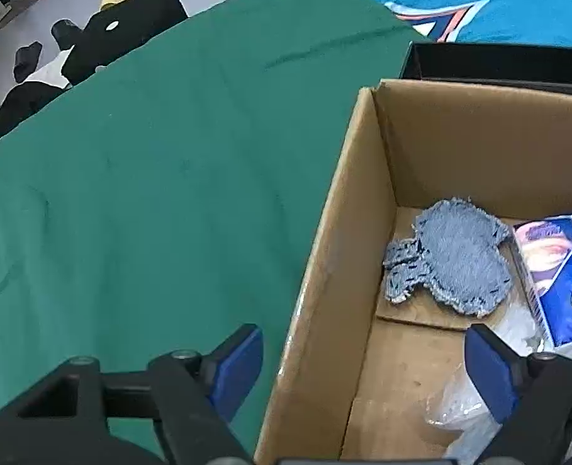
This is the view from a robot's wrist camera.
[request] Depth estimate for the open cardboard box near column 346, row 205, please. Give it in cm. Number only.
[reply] 17.2
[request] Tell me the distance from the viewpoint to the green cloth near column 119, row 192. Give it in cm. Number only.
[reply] 37.5
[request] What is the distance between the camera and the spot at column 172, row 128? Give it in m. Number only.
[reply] 0.390
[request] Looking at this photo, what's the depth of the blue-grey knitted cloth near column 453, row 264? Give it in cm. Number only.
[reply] 20.6
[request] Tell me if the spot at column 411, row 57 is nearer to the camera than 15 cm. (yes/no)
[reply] No
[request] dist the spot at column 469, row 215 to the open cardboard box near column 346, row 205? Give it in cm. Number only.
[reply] 8.4
